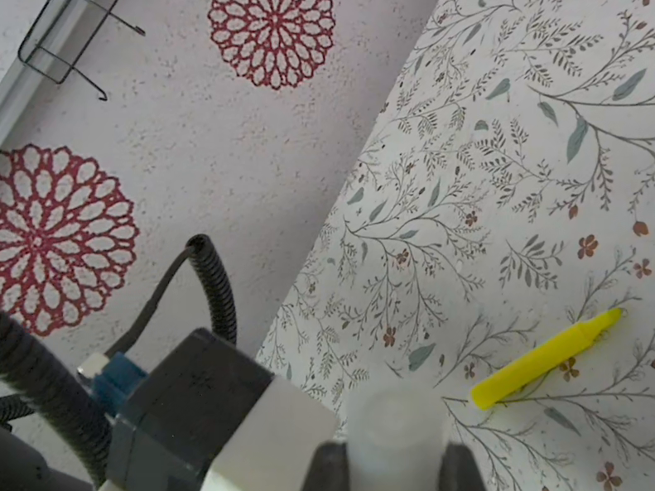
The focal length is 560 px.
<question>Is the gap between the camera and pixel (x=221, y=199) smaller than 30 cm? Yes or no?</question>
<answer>no</answer>
